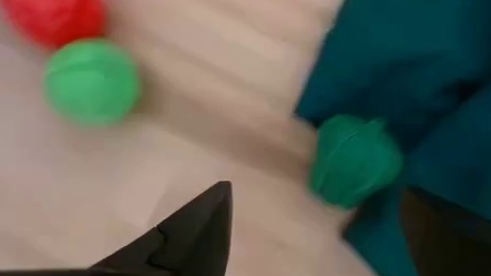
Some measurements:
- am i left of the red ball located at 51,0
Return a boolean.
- false
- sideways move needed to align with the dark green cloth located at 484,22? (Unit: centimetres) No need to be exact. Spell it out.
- eleven centimetres right
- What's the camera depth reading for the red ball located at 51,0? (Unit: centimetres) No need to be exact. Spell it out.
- twenty centimetres
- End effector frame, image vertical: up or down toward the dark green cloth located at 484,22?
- up
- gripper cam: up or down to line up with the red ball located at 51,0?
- up
